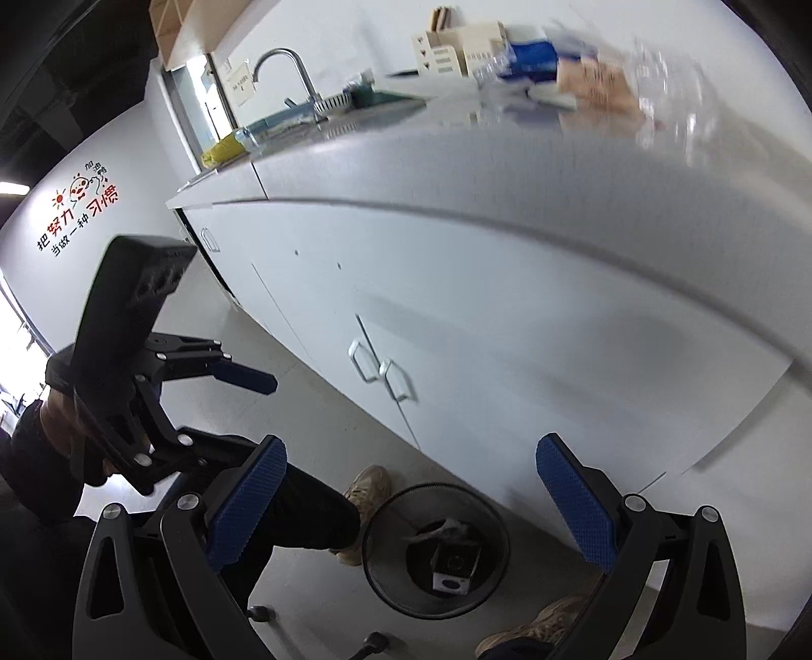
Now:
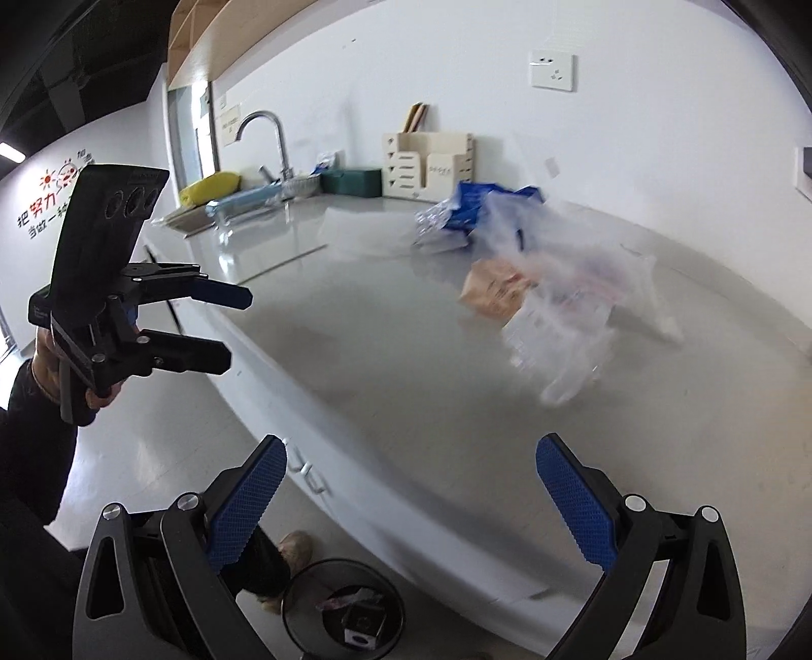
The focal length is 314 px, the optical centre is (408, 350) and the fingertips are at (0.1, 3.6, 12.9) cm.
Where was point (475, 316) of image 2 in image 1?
[579, 104]
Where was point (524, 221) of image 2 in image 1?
[589, 45]
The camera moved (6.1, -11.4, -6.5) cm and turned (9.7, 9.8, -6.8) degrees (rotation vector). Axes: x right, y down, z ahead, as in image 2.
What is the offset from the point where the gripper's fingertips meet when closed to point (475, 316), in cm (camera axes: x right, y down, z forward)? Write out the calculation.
Same point in image 1: (579, 104)
Lens distortion: too large to triangulate
Depth ≈ 28.1 cm
Right of the camera = (x - centre x) * depth / focal length = (475 - 408) * 28.1 / 314 = 6.0 cm
Down from the camera = (y - centre y) * depth / focal length = (316 - 350) * 28.1 / 314 = -3.0 cm
From the fingertips = (right, down, depth) - fingertips = (6.0, -3.0, 28.1) - (0.1, 3.6, 12.9) = (5.9, -6.6, 15.2) cm
Between the fingers? no
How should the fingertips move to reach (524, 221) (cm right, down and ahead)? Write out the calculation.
Same point in image 1: (589, 45)
Lens distortion: too large to triangulate
Depth ≈ 29.5 cm
Right of the camera ≈ 12.2 cm
Down from the camera ≈ -13.6 cm
From the fingertips = (right, down, depth) - fingertips = (12.2, -13.6, 29.5) - (0.1, 3.6, 12.9) = (12.1, -17.2, 16.6) cm
Between the fingers? no
